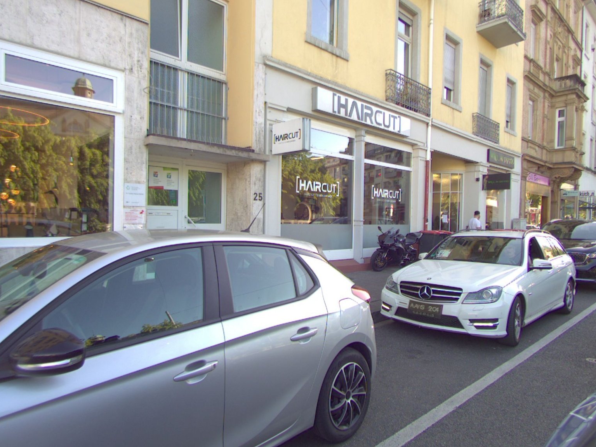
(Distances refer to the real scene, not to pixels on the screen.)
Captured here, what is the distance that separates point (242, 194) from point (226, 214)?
70 centimetres

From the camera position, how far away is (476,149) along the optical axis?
15.2 m

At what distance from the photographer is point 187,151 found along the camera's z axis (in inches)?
276

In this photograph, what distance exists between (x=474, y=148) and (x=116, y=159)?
13.3 metres

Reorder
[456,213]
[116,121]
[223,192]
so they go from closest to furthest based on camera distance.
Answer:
[116,121], [223,192], [456,213]

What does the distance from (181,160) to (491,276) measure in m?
5.65

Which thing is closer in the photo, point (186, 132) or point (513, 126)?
point (186, 132)

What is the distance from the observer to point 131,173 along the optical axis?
19.6ft

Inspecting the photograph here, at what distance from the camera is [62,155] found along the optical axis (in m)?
8.96

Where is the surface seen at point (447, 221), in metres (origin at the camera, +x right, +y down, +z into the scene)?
(6.67, -0.07, 17.85)

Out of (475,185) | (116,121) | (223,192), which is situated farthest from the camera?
(475,185)

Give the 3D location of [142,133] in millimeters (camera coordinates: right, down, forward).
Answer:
(-2506, -1393, 6035)

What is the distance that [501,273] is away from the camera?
17.1 ft

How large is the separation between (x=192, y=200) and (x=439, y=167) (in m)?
10.6

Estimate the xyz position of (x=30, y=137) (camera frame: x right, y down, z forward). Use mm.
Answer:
(-8120, -2508, 11159)

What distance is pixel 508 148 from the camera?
56.6 ft

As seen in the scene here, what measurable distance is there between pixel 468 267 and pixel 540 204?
20.4 meters

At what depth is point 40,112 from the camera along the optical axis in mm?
5908

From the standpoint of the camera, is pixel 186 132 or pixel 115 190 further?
pixel 186 132

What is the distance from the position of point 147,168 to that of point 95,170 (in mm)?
1720

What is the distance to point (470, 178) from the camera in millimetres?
15930

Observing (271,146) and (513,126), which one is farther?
(513,126)

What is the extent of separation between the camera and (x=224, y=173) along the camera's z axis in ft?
27.0
